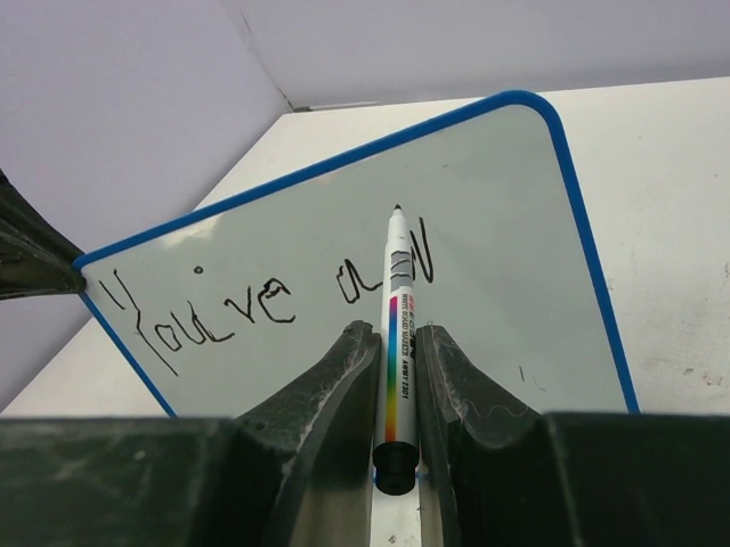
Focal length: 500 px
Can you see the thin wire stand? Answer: No
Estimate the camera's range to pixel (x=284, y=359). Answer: 30.7cm
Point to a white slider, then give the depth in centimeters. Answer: I don't see any white slider in this image.
